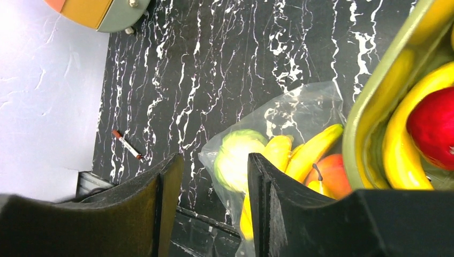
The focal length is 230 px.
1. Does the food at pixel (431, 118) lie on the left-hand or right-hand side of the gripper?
Right, judging by the image.
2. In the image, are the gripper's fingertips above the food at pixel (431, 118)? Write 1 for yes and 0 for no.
0.
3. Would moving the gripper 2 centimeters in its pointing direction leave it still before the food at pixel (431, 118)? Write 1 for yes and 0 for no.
1
